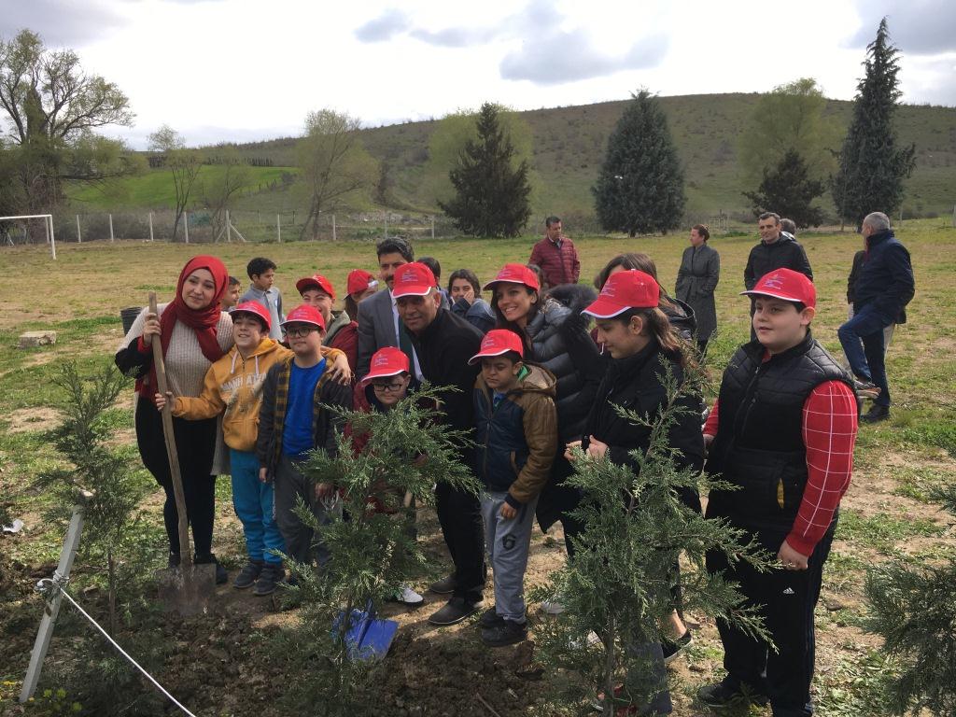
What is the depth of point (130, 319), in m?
8.242
